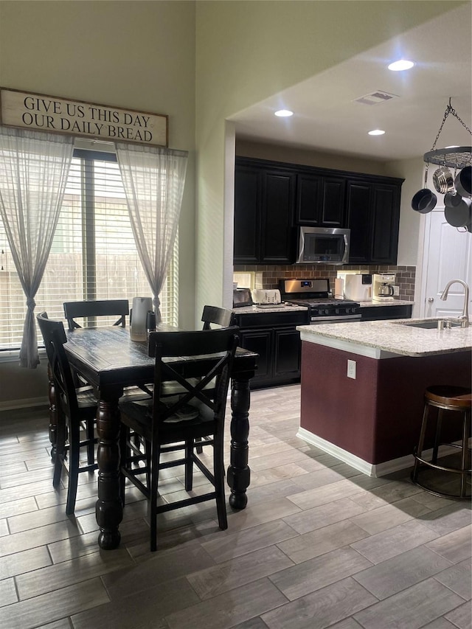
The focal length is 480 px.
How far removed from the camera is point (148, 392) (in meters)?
2.89

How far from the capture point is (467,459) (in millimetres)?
2988

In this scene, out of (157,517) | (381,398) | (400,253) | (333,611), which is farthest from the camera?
(400,253)

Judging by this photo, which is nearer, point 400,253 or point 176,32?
point 176,32

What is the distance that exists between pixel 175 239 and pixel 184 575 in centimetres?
342

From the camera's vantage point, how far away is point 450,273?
19.8ft

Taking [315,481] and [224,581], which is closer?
[224,581]

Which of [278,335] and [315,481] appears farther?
[278,335]

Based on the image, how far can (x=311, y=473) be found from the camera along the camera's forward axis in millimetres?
3152

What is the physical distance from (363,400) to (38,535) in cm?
206

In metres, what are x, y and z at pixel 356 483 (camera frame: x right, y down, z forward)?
(0.77, 1.07, 3.02)

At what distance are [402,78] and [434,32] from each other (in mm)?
649

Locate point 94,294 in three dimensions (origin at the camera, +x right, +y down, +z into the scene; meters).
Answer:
(-1.36, -0.19, 4.60)

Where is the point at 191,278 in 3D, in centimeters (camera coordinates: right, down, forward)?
(-48, -39, 507)

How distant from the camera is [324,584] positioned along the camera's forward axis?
2.07m

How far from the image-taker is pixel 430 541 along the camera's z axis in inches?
94.7

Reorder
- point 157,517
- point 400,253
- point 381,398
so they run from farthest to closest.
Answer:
1. point 400,253
2. point 381,398
3. point 157,517

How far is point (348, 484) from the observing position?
300cm

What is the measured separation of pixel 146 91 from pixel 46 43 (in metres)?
0.93

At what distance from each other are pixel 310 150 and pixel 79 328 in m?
3.45

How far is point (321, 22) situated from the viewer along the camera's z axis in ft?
10.2

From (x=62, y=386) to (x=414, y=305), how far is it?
4780 millimetres

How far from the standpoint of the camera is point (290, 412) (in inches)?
172
